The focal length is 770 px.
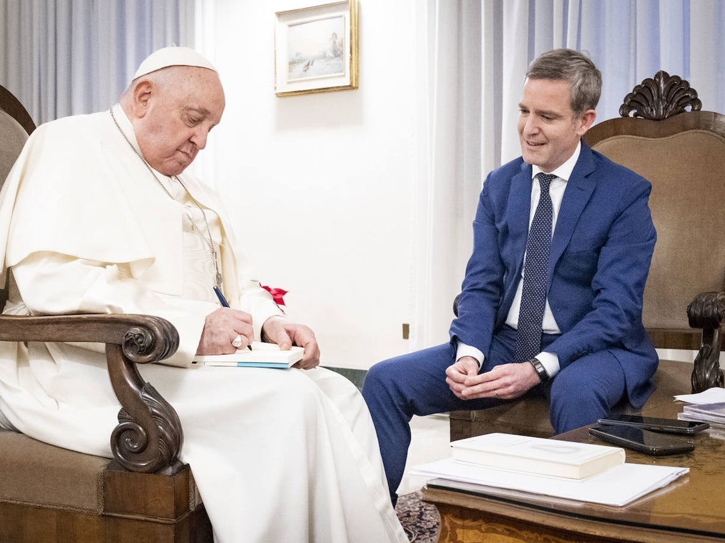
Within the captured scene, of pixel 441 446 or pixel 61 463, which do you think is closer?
pixel 61 463

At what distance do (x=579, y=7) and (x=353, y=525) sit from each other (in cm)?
323

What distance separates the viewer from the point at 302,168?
5278 millimetres

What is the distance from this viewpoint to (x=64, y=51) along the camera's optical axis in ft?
19.4

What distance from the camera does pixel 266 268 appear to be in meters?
5.47

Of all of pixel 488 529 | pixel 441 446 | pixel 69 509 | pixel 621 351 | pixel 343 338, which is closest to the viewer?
pixel 488 529

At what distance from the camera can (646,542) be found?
3.85ft

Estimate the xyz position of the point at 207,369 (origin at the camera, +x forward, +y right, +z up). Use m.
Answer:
(1.98, -0.40, -0.25)

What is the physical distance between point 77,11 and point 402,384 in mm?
4651

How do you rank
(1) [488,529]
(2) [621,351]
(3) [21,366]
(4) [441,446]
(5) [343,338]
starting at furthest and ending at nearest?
(5) [343,338]
(4) [441,446]
(2) [621,351]
(3) [21,366]
(1) [488,529]

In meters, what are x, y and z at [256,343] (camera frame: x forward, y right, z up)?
(2.31, -0.32, -0.22)

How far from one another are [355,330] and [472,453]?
3.68 meters

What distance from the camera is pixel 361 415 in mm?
2248

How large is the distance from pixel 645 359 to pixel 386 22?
3.13 m

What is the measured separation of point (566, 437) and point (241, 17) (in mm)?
4459

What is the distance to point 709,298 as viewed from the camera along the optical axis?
260cm

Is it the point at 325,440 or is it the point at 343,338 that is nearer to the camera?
the point at 325,440

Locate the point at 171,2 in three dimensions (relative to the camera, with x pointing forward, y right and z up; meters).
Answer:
(5.54, -1.38, 1.95)

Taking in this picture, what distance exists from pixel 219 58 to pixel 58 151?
3553 mm

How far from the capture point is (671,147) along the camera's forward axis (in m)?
3.17

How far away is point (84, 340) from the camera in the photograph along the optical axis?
1815 mm

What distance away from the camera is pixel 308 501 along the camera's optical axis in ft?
6.30

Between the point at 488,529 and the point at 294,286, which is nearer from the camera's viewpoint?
the point at 488,529
